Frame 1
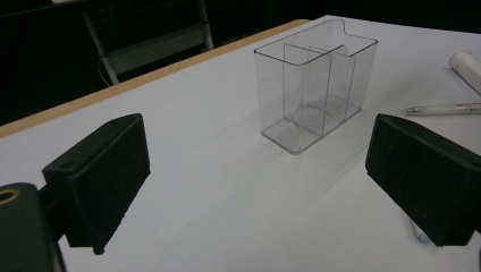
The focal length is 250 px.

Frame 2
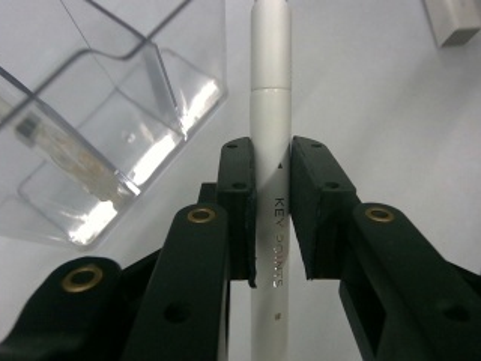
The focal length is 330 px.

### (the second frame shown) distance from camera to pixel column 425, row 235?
The estimated depth of pixel column 425, row 235 from the camera is 178mm.

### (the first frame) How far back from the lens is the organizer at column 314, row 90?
The camera sees the organizer at column 314, row 90 at a depth of 227mm.

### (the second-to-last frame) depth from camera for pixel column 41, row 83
The distance from the camera to pixel column 41, row 83 is 1648mm.

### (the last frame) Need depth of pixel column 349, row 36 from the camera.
Pixel column 349, row 36 has a depth from the camera of 218mm.

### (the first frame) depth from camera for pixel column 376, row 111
The range from the camera to pixel column 376, row 111 is 308mm.

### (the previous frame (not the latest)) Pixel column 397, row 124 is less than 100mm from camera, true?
yes

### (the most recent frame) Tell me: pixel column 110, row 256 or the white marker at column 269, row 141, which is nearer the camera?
Comparing how far pixel column 110, row 256 and the white marker at column 269, row 141 are from the camera, the nearer is the white marker at column 269, row 141.

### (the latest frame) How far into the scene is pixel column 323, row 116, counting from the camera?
Looking through the camera, pixel column 323, row 116 is about 200mm away.

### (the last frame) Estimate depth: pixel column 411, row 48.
The z-distance from the camera to pixel column 411, row 48 is 214mm.

